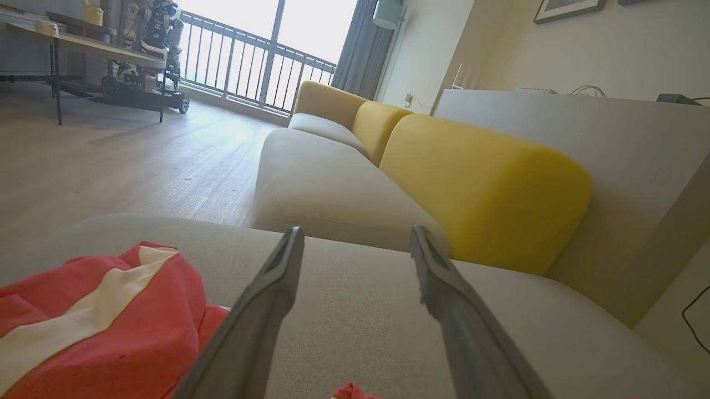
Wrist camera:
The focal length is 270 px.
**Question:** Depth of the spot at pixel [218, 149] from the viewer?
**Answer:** ~6.2 feet

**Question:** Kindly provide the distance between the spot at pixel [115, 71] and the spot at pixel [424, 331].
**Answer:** ~10.1 feet

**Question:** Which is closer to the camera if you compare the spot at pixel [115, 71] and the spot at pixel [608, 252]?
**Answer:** the spot at pixel [608, 252]

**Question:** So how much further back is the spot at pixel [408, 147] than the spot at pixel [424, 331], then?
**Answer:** ~3.4 feet

